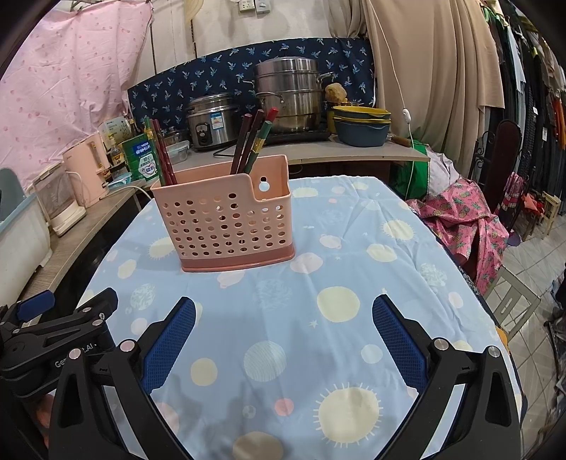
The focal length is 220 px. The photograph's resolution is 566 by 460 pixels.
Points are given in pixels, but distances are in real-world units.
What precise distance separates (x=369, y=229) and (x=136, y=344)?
1.255ft

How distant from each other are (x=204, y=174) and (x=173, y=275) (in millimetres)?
167

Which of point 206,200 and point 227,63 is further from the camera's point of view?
point 227,63

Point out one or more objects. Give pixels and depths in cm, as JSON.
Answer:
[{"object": "pale blue cloth", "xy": [354, 254], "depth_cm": 32.5}, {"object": "rice cooker", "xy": [211, 120], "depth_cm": 81.6}, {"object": "stacked steel steamer", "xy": [288, 95], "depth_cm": 70.8}]

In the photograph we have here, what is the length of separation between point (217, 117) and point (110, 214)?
60.4cm

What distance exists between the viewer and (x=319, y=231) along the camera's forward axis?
15.10 inches

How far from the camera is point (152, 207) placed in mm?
531

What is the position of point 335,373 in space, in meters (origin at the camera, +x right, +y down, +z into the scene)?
(0.052, 0.139, 0.190)

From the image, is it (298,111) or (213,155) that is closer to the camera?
(298,111)

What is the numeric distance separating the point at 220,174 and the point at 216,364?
9.95 inches

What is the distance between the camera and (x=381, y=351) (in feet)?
0.657

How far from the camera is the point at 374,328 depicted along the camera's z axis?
224mm

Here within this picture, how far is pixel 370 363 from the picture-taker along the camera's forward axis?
191 mm

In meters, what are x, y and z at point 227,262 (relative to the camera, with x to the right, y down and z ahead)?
(-0.085, 0.037, 0.321)

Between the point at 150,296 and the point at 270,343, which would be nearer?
the point at 270,343

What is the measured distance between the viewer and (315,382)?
7.27 inches

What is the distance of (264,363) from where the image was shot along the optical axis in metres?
0.207

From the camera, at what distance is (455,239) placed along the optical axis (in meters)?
0.635
